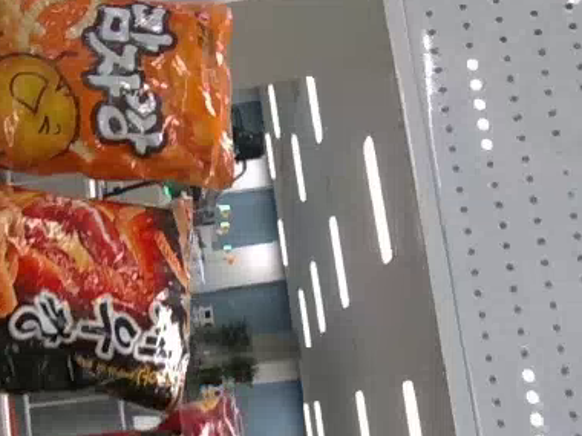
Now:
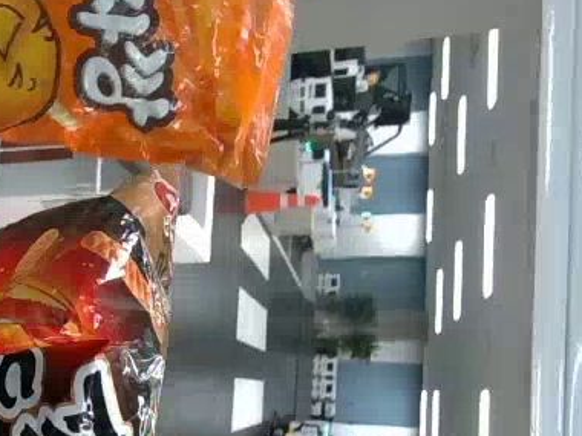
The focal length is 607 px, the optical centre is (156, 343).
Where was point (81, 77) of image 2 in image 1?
[96, 120]
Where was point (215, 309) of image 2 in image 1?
hidden
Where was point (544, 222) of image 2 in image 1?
[419, 192]
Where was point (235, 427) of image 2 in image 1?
out of view
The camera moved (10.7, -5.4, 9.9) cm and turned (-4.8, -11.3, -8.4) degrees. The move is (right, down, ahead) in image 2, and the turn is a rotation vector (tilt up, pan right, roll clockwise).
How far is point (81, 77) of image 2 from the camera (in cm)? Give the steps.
Same point in image 1: (96, 120)
Lens distortion: small
Corrected for the turn = (96, 120) rotated by (4.8, 11.3, 8.4) degrees = (254, 61)
Parallax in x = 254 - 81 = 173 px
Pixels from centre = 254 - 156 = 98 px
Depth = (focal length * move right - pixels from centre * move ahead) / parallax = (607 * 10.7 - 98 * 9.9) / 173 = (6494.9 - 970.2) / 173 = 5524.7 / 173 = 31.9 cm
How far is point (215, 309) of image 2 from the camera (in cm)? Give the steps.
Same point in image 1: hidden, so can't triangulate
Estimated depth ≈ 503.3 cm
